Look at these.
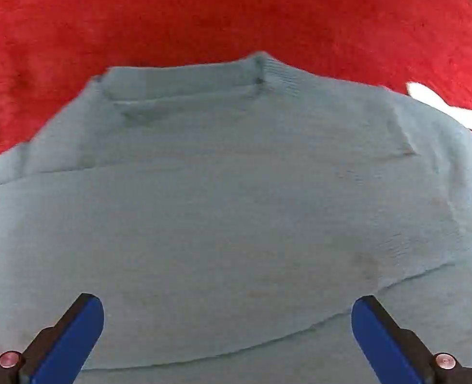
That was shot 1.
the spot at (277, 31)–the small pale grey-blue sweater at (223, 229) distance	6.9 inches
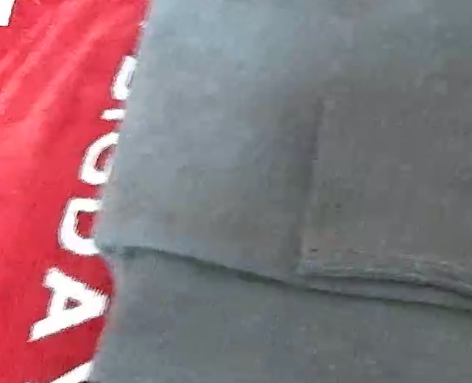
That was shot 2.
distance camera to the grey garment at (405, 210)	7.0 inches
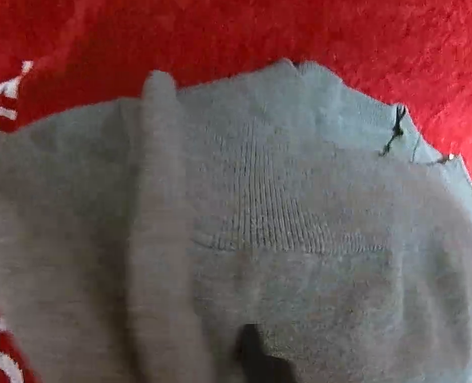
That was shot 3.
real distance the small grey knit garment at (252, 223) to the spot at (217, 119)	2.1 inches
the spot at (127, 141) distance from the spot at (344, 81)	5.8 inches
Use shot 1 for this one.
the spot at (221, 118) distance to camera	7.8 inches
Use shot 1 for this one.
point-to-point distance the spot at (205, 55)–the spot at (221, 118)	2.6 inches
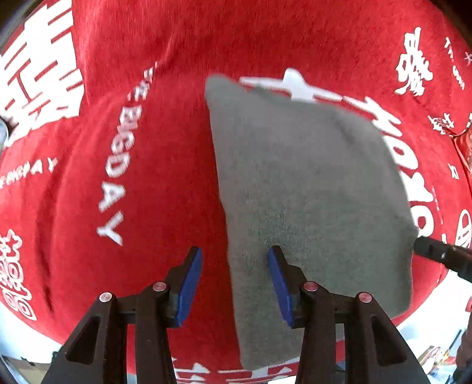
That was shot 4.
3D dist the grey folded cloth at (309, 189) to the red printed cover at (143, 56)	11.9 inches
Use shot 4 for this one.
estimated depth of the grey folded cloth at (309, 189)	5.2 inches
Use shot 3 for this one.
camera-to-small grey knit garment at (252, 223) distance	5.4 inches
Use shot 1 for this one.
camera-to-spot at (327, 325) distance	6.3 inches
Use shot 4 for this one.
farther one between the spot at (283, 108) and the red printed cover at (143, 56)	The red printed cover at (143, 56)
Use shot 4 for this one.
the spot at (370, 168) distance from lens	6.0 inches
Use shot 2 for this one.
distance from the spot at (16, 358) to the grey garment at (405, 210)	7.0 inches
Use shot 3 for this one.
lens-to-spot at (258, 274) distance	5.0 inches
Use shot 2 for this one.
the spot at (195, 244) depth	7.0 inches
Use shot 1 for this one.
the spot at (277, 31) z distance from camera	9.1 inches
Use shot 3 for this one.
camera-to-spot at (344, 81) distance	7.7 inches
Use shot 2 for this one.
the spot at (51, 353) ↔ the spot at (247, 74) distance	5.9 inches
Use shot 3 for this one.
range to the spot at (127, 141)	5.1 inches
